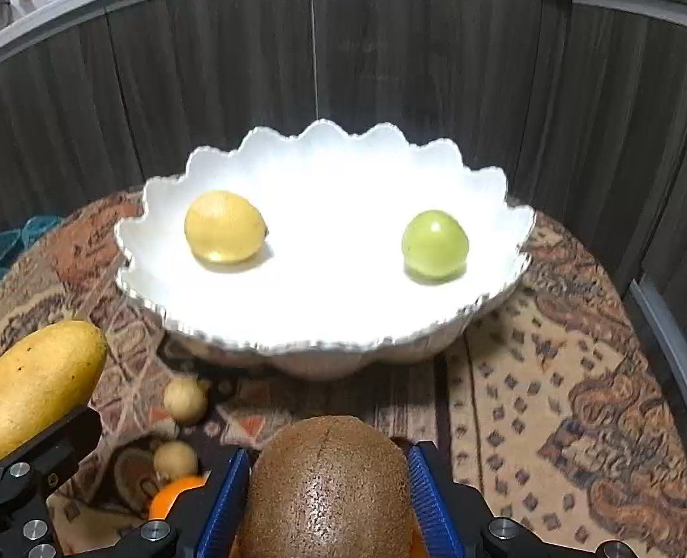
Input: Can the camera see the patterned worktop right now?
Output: yep
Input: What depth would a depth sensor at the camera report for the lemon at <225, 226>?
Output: 27.9cm
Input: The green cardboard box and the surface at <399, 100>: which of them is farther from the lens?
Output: not visible
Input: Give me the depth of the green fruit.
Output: 26.3cm
